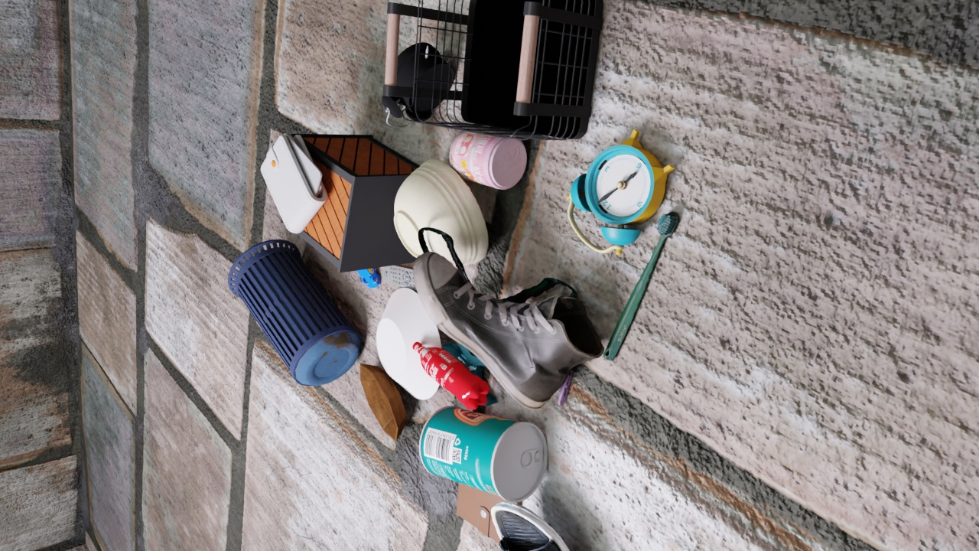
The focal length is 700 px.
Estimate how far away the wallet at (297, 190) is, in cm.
97.2
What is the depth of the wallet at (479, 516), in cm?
100.6
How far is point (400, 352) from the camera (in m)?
1.049
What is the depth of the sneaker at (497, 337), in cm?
82.5
